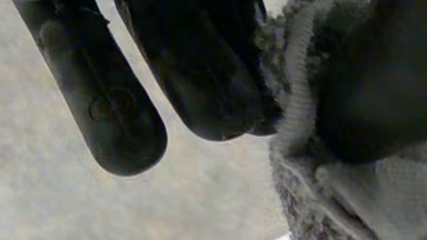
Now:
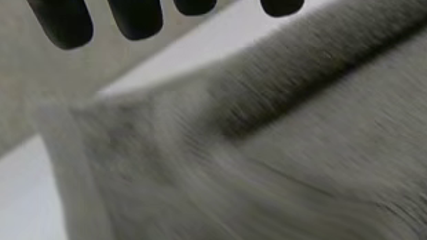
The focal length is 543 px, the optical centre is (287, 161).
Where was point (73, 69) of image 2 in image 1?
[227, 230]
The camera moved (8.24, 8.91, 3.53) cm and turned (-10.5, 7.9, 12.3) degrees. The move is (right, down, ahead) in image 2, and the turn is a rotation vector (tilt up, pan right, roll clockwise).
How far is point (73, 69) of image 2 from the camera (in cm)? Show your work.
In image 1: (227, 230)
Lens distortion: small
Corrected for the turn = (227, 230) rotated by (10.5, -7.9, -12.3) degrees = (157, 151)
Parallax in x = 157 - 73 = 84 px
Pixels from centre = 157 - 287 = -130 px
Depth = (focal length * move right - pixels from centre * move ahead) / parallax = (543 * 8.24 - (-130) * 3.53) / 84 = (4474.32 - (-458.9)) / 84 = 4933.22 / 84 = 58.7 cm
